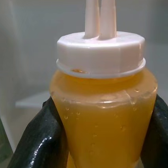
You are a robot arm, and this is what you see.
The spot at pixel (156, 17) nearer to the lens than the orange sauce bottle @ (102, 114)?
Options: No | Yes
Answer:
No
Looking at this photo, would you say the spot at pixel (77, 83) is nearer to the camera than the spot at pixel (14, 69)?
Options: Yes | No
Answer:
Yes
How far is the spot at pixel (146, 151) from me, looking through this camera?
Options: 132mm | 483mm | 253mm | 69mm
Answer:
69mm
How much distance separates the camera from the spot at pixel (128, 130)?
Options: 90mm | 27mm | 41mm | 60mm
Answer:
60mm
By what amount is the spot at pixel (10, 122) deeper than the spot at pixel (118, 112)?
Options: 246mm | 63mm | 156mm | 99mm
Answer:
246mm
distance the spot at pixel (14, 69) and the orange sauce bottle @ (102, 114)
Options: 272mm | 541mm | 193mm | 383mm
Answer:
272mm
